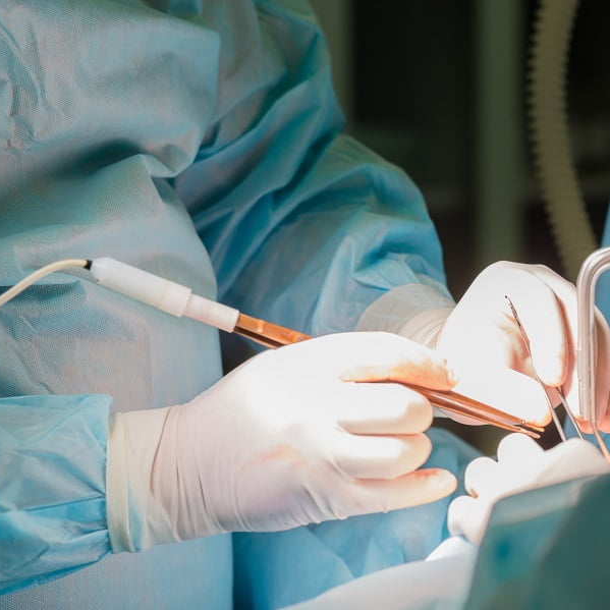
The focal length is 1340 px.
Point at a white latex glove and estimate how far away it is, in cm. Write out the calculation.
Pixel: (281, 443)
Opposite edges: (107, 495), (449, 388)
Size in pixels = √((449 − 107)² + (495 − 388)²) = 358 px
Actual size ≈ 16.1 cm
Depth = focal length × actual size / size in pixels = 1340 × 16.1 / 358 = 60.3 cm
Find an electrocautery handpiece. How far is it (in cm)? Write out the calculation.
Pixel: (266, 331)
Opposite edges: (89, 267), (541, 432)
Size in pixels = √((541 − 89)² + (432 − 267)²) = 481 px
Actual size ≈ 22.3 cm
Depth = focal length × actual size / size in pixels = 1340 × 22.3 / 481 = 62.1 cm
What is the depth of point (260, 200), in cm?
79.6
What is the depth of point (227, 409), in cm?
60.6
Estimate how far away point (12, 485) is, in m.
0.563
